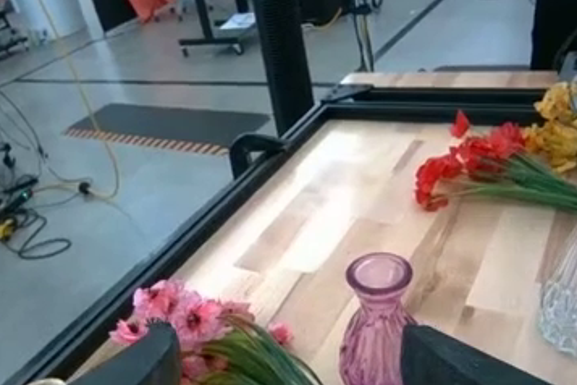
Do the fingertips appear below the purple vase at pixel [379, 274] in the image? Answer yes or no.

Yes

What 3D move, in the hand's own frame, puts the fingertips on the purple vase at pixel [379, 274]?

2.6 in to the right, then 2.3 in down, then 7.1 in forward

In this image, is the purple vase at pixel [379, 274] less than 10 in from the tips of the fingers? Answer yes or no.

Yes

